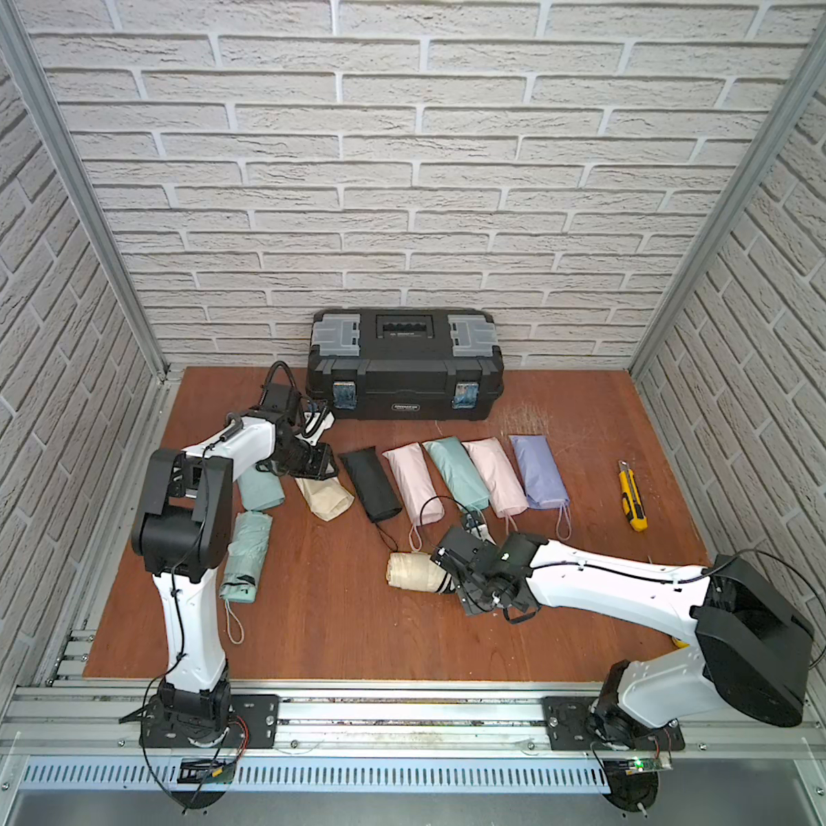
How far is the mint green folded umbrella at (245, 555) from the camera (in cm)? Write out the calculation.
Endpoints: (234, 600), (256, 510)
Physical size ≈ 16.4 cm
Size in pixels = √((256 - 234)² + (600 - 510)²) = 93 px
Focal length ≈ 500 px
Depth = focal length · physical size / size in pixels = 500 · 16.4 / 93 = 88.2 cm
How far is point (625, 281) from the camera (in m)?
1.097
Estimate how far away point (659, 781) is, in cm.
71.8
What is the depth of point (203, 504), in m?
0.551
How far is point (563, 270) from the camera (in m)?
1.075
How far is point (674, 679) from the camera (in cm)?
54.8
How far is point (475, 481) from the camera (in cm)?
100.0
